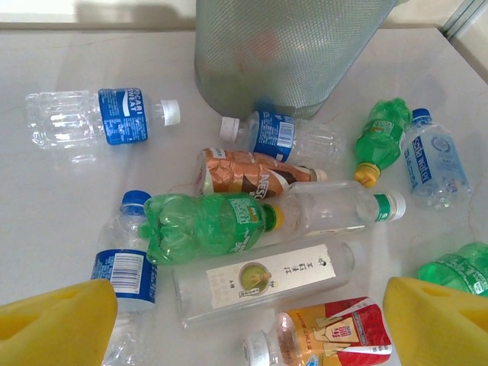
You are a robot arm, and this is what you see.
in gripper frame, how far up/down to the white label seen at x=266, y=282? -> Down: 12.7 centimetres
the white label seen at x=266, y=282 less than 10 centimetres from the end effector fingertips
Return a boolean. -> False
